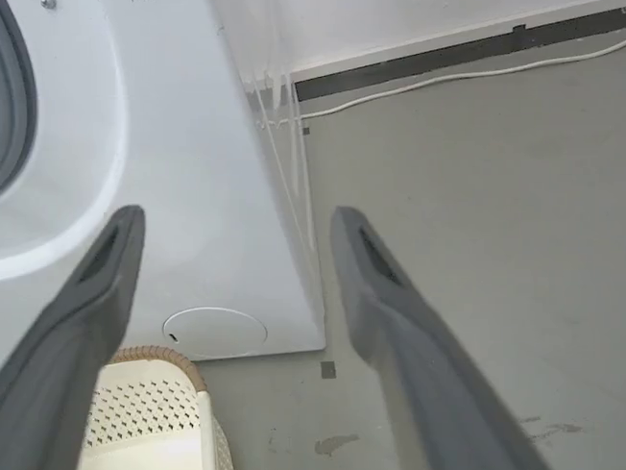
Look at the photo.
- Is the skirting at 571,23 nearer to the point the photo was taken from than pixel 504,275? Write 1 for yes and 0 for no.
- 0
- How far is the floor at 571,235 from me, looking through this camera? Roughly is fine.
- About 25 in.
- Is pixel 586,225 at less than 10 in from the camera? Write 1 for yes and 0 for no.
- 0
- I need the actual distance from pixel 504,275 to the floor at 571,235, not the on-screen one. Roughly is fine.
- About 4 in.
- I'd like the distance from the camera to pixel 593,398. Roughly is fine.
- About 20 in.
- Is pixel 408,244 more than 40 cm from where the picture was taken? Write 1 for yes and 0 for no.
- 1
